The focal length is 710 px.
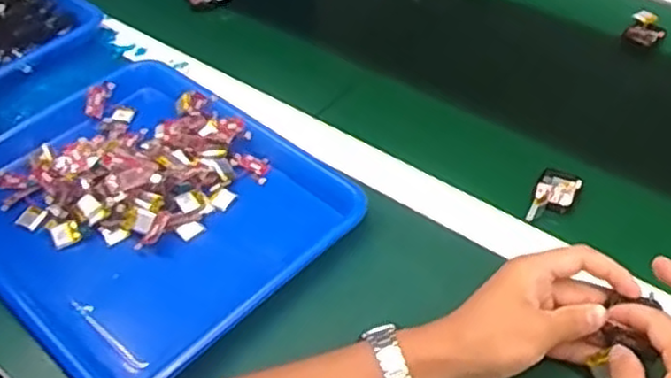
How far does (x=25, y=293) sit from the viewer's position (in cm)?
59.4

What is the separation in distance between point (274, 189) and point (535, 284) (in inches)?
10.27

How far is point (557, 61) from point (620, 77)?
13.1 cm

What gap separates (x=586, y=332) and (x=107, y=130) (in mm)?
472

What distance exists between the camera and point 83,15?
815 mm

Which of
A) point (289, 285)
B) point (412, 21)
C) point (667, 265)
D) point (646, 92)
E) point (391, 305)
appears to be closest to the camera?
point (667, 265)

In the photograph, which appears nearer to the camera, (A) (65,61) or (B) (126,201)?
(B) (126,201)

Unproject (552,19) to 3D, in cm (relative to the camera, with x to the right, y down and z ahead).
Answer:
(43.1, -33.6, 136.9)

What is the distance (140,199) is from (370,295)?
0.204m

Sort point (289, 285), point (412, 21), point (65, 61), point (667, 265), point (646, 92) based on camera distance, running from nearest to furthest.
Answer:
point (667, 265), point (289, 285), point (65, 61), point (646, 92), point (412, 21)

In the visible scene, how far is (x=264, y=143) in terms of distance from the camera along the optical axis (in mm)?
660

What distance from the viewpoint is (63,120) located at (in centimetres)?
70.7

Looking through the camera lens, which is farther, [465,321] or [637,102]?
[637,102]

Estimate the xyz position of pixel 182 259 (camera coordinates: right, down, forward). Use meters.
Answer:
(-0.121, 0.056, 0.585)

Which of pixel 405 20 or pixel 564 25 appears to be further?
pixel 405 20

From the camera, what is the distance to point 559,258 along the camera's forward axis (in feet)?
1.471

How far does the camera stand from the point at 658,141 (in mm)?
1327

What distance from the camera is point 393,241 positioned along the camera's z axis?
0.581m

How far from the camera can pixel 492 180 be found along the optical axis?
2.764 ft

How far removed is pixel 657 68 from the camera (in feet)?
4.247

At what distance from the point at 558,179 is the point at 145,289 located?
13.86 inches

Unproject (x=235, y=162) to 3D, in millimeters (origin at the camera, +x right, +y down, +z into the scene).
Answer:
(-88, -24, 644)

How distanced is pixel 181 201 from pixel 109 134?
131mm
